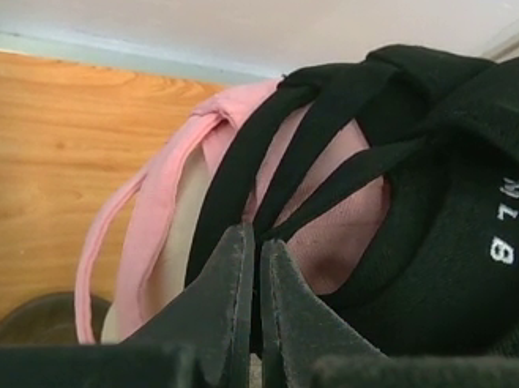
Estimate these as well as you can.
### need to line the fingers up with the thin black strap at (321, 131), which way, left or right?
right

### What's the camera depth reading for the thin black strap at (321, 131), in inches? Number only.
7.5

